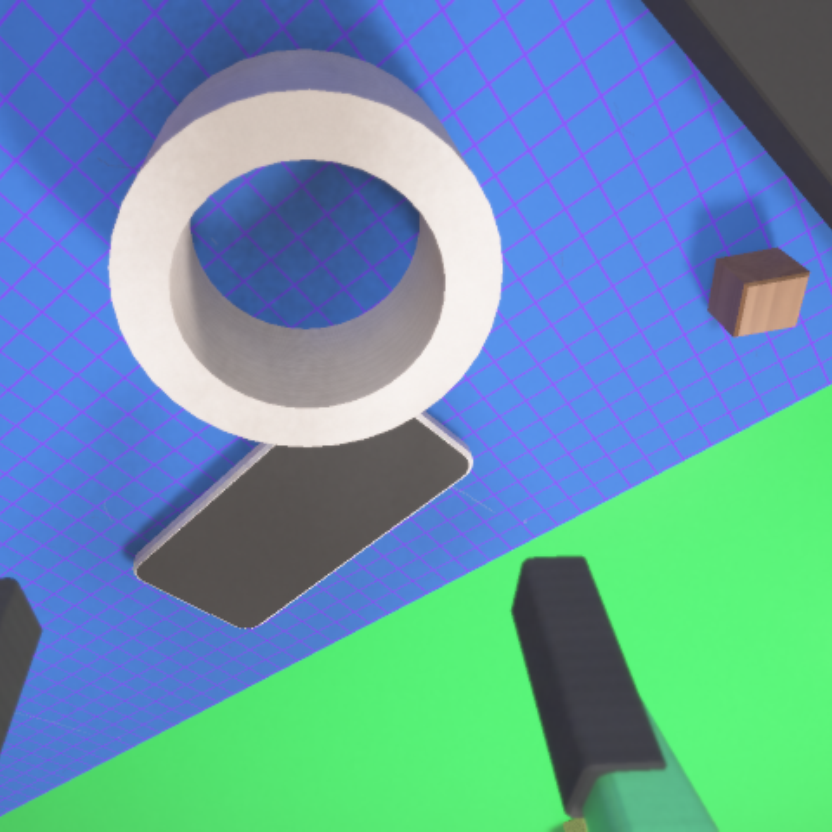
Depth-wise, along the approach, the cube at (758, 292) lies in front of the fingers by 131 millimeters.
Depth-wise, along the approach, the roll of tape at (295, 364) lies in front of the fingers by 124 millimeters.
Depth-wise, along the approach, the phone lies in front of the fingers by 138 millimeters.
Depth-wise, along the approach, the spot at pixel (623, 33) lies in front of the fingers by 152 millimeters.
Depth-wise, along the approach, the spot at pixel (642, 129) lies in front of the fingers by 152 millimeters.
